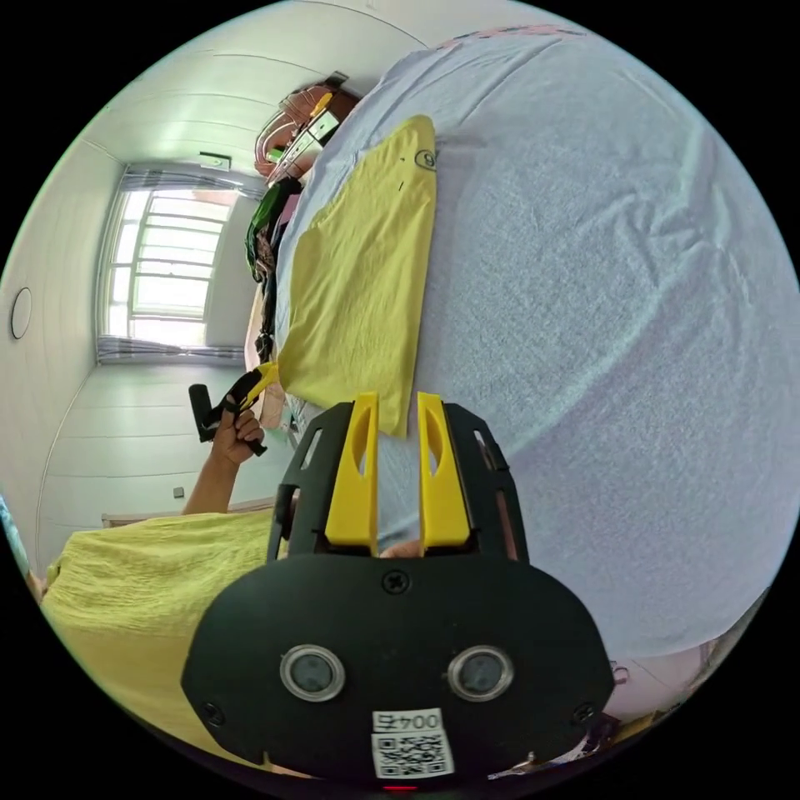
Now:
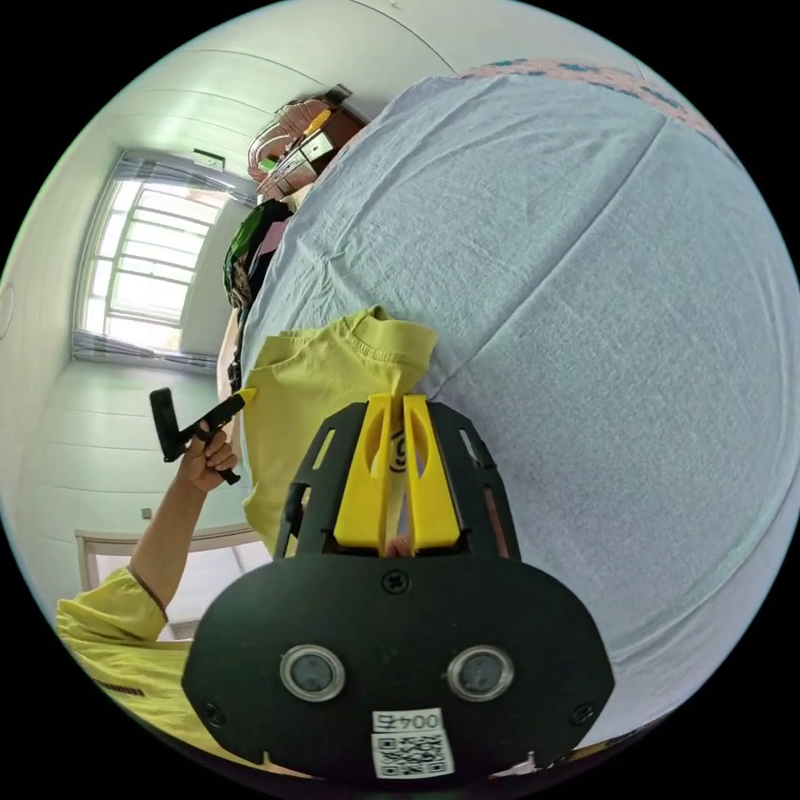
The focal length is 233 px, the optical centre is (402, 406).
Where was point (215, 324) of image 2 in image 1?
[238, 315]
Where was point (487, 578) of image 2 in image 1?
on the gripper
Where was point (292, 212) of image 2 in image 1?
[305, 185]
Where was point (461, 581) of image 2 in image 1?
on the gripper
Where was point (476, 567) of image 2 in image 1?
on the gripper
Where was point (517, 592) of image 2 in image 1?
on the gripper
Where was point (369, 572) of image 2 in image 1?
on the gripper
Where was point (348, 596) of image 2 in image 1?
on the gripper
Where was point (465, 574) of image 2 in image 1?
on the gripper
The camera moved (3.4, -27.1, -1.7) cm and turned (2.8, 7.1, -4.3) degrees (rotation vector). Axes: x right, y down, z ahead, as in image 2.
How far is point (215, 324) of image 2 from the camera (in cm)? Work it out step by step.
In image 1: (238, 315)
Lens distortion: too large to triangulate
Depth ≈ 281.8 cm
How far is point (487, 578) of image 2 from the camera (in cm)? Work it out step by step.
In image 1: it moves with the camera, so can't triangulate
Depth ≈ 4.5 cm
